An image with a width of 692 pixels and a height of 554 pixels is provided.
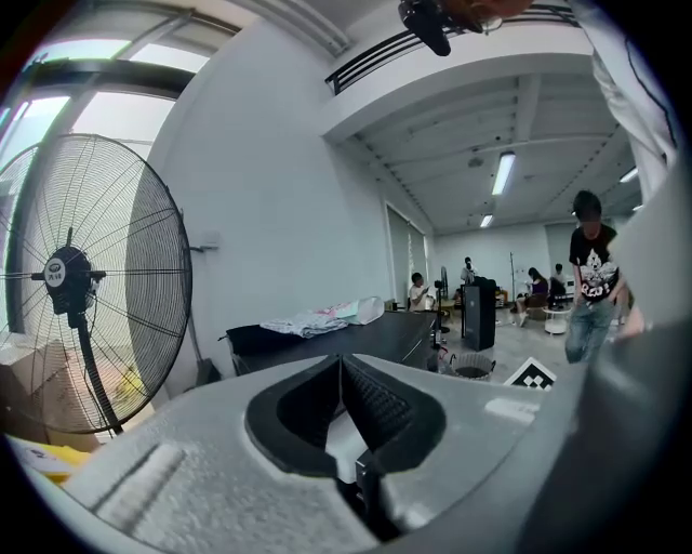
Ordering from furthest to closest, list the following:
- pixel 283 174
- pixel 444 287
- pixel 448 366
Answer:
pixel 444 287 → pixel 448 366 → pixel 283 174

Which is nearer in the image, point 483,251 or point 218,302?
point 218,302

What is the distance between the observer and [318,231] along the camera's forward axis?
3.813 feet

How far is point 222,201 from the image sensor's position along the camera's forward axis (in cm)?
65.9

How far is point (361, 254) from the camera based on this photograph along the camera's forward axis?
5.211ft

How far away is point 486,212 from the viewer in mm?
3388

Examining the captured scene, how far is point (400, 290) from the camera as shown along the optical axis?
280.1cm

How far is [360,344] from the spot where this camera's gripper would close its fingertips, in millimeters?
295

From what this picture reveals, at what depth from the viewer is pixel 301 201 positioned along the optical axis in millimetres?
1053

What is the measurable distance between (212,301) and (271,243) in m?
0.43

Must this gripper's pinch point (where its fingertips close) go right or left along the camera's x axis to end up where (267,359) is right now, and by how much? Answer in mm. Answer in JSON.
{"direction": "left", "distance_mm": 174}

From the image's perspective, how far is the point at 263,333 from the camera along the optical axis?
1.496 feet

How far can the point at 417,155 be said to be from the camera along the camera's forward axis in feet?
5.86

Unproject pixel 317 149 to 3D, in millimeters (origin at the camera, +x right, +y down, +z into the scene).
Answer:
(-231, -1083, 1210)

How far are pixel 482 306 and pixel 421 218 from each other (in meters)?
2.47

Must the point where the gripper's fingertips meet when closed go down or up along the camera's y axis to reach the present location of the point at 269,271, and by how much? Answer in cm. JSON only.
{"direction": "up", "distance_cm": 7.1}

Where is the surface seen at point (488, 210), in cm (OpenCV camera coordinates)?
(376.7, -167.0, 328.3)

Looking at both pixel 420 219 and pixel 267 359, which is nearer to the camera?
pixel 267 359

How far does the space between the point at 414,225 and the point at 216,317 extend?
4114 millimetres

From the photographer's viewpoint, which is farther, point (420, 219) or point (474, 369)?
point (420, 219)

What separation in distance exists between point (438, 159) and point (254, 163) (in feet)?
7.65

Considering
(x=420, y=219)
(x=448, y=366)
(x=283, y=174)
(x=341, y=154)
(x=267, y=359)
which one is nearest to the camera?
(x=267, y=359)

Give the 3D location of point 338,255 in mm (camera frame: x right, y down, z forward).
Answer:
(-41, -150, 1318)

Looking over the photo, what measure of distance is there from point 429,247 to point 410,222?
141.2 centimetres

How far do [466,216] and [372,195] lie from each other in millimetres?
3569

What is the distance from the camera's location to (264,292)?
81.6 centimetres

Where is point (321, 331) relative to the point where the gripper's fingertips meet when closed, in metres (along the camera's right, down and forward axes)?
(-0.074, 0.117, 0.357)
